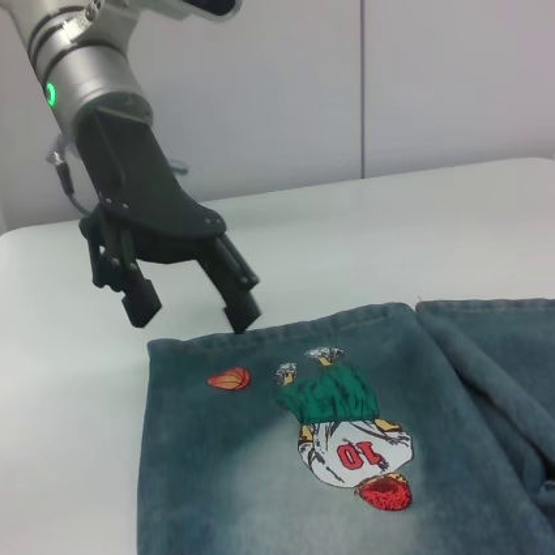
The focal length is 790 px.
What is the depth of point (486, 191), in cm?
76.0
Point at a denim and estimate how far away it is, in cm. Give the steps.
Location: (387, 512)
Endpoints: (140, 465), (516, 465)
Span in the image = 516 - 140 = 376 px
Physical span ≈ 19.2 cm
Depth = focal length · physical span / span in the image = 790 · 19.2 / 376 = 40.3 cm
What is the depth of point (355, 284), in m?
0.609
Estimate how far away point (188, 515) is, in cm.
39.6
